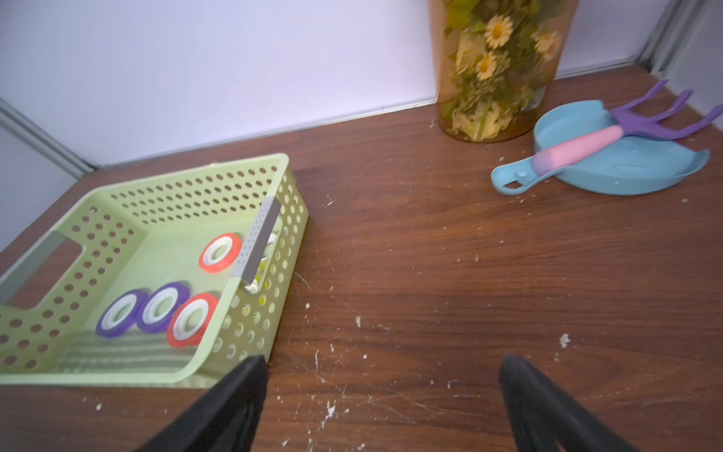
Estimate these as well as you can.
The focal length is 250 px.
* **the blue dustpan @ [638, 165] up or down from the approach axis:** up
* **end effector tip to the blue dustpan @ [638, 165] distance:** 340 mm
